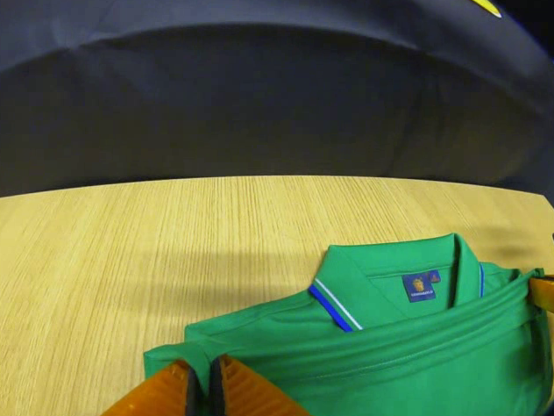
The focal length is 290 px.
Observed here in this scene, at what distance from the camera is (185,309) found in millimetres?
172

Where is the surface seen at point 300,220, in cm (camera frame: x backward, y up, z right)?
(-24.8, -1.2, 2.1)

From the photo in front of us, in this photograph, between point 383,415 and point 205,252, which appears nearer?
point 383,415

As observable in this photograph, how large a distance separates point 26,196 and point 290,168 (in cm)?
31.7

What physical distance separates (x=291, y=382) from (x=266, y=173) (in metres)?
0.224

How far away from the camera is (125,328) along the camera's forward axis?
0.152 meters

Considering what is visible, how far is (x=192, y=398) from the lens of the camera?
0.084m

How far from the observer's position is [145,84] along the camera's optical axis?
0.199 m

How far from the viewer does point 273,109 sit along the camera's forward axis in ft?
0.788

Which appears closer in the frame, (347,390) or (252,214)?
(347,390)

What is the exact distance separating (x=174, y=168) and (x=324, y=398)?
26.4 centimetres

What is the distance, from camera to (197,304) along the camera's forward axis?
17.6 cm

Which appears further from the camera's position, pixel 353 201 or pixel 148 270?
pixel 353 201

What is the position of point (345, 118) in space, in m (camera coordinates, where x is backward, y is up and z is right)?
(-0.255, 0.097, 0.070)

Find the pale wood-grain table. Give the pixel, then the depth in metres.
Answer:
(71,275), 0.176 metres

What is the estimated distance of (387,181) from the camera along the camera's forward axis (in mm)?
311

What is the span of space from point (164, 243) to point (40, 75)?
217 millimetres

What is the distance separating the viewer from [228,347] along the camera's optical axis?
14.7 centimetres

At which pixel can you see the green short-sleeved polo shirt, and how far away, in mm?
[422,389], 138 mm
